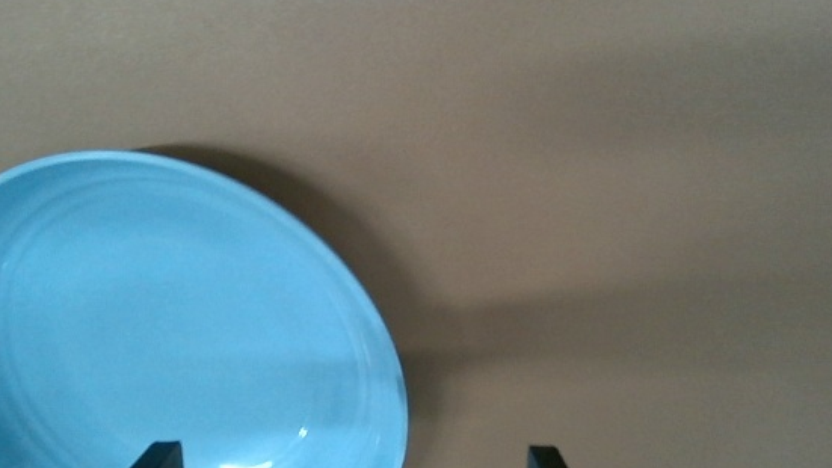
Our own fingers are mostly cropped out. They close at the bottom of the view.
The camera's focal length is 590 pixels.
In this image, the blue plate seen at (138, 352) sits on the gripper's left.
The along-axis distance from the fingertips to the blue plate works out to 7.9cm.
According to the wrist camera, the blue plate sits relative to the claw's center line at 0.7cm up.
